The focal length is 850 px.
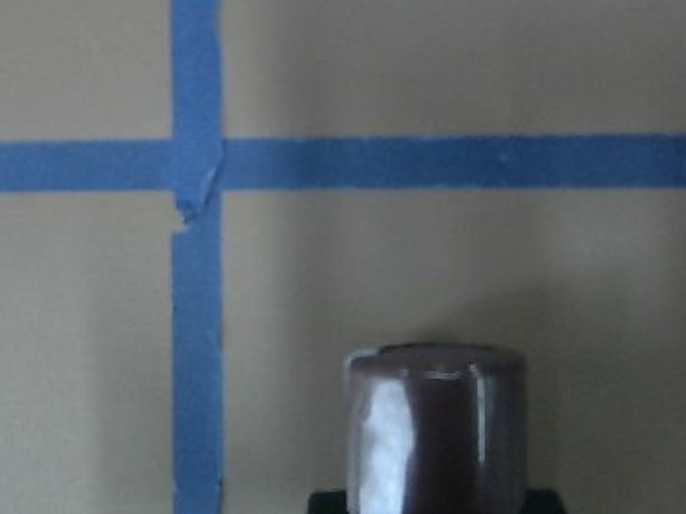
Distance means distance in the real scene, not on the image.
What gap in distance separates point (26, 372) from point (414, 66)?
0.10m

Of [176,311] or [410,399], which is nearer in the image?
[410,399]

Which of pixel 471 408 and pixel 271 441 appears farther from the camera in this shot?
pixel 271 441

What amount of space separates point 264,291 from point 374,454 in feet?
0.13

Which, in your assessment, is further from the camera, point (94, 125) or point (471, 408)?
point (94, 125)

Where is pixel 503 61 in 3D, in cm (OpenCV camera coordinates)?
(2.9, -3.5, 15.1)

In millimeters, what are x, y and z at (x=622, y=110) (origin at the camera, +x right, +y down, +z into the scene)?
(50, -26, 149)

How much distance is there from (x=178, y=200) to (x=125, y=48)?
31mm

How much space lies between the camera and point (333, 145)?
156 millimetres

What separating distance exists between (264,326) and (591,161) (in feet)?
0.22

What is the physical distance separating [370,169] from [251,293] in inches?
1.27

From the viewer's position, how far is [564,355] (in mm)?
152

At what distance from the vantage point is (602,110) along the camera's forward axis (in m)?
0.15

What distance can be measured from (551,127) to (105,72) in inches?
3.32

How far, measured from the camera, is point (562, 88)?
150 mm

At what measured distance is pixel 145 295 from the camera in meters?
0.16

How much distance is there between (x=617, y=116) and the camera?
0.488 feet

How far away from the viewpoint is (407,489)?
0.14 meters

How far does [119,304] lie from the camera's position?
163 millimetres

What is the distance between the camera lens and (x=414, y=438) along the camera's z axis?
0.14 metres

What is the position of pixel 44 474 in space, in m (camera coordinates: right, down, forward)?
(-0.058, 0.042, 0.167)
